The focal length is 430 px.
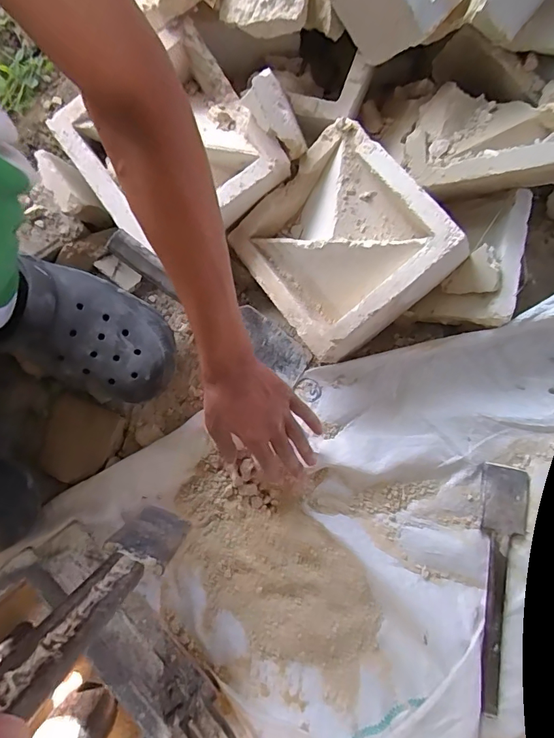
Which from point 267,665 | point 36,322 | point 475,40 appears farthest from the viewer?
point 267,665

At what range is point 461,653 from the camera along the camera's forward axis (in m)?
0.494

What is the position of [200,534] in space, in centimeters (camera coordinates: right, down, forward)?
(-9.3, 20.3, 53.3)

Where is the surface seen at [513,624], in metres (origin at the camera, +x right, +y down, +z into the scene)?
(0.278, 0.301, 0.511)

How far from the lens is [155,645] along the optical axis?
1.622ft

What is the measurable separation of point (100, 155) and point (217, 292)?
278 mm

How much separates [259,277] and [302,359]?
115 millimetres

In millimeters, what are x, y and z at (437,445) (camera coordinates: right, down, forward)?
(197, 94, 535)

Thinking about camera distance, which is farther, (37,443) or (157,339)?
(37,443)

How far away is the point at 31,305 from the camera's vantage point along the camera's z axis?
41.1 centimetres

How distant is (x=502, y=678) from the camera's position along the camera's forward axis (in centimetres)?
49.4

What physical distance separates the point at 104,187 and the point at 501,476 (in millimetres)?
578

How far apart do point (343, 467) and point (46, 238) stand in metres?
0.446

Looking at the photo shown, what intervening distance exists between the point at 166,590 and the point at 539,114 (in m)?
0.677

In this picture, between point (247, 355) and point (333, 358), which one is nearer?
point (247, 355)

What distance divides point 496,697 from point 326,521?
0.267 m

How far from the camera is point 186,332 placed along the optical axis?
55.4 cm

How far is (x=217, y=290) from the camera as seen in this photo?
1.254ft

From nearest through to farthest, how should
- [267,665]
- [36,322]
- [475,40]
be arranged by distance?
[36,322], [475,40], [267,665]

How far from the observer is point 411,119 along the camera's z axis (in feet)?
1.807

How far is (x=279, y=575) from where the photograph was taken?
51.3 centimetres

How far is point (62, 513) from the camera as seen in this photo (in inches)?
20.30

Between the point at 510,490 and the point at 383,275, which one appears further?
the point at 510,490
